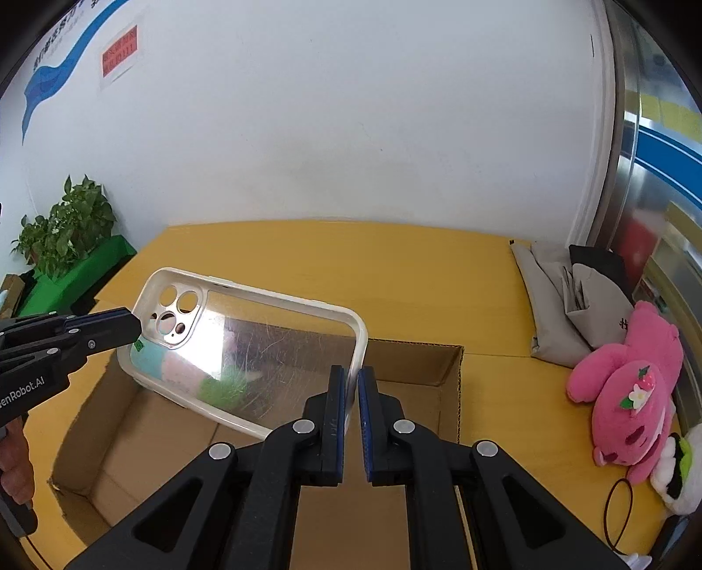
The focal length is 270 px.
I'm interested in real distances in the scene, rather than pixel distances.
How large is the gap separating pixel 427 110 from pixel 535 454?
0.643 metres

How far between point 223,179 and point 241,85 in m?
0.279

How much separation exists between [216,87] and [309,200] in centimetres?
42.0

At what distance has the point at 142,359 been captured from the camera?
0.113 m

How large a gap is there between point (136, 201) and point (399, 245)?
95.4cm

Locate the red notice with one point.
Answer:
(119, 50)

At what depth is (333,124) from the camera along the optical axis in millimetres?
519

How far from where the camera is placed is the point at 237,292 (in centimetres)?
12.8

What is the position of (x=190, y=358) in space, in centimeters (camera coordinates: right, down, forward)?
(-8.2, 2.9, 12.3)

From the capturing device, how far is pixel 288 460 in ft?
0.197

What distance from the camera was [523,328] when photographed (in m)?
0.378

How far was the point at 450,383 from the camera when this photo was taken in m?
0.270

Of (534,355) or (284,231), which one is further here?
(284,231)

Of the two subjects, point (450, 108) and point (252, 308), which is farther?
point (450, 108)

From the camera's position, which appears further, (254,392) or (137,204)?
(137,204)

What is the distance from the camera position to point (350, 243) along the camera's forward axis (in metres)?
0.593

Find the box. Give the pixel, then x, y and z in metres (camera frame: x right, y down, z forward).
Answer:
[443,355], at (0.100, 0.055, 0.266)

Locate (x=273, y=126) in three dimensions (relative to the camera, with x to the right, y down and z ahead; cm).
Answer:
(-17.9, -42.7, 53.5)

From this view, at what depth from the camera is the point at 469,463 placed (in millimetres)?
61
